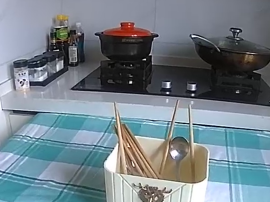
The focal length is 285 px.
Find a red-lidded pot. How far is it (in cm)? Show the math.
Pixel: (126, 43)
Edges: (100, 49), (155, 33)
Size in the image = √((155 − 100)² + (49 − 33)²) = 57 px
Actual size ≈ 22.3 cm
Distance from the camera = focal length × actual size / size in the image = 285 × 22.3 / 57 = 111.5 cm
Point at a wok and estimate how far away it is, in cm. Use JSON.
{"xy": [232, 51], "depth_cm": 92.4}
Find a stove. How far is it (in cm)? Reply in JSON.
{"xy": [175, 85], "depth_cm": 103.7}
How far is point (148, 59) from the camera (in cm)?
117.3
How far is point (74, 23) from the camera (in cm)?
129.0
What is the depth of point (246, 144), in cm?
78.3
